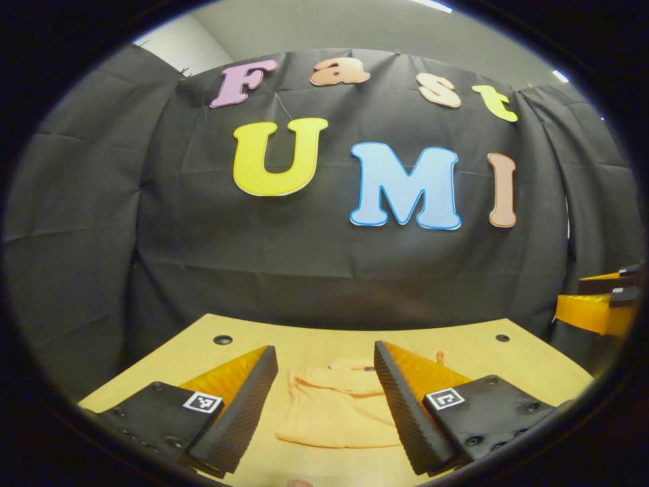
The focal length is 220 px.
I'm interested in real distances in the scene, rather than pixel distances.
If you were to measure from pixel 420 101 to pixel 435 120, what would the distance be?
12.0 cm

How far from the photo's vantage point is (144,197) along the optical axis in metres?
0.73

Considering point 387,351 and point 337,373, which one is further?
point 337,373

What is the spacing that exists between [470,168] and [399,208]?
0.34 meters

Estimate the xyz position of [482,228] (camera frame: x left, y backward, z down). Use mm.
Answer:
(-542, -599, -64)

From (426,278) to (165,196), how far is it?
1.07m

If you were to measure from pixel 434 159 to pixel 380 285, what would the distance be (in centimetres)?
51.6

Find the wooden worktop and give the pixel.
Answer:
[499, 359]

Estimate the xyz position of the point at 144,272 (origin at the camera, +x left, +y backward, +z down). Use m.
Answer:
(0.840, -0.741, 0.147)

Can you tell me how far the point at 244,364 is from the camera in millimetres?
103

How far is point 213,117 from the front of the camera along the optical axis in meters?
0.70

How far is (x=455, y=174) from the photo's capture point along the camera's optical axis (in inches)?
24.02

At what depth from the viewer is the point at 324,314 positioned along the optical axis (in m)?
0.68

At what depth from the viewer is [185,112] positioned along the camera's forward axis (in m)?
0.71

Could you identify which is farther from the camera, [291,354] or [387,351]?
[291,354]

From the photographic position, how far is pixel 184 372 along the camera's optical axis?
1.100 ft

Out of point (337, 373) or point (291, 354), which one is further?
point (291, 354)

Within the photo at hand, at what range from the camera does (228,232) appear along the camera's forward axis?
69.7 cm

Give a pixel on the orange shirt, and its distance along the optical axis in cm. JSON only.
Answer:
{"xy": [337, 412], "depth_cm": 27.5}
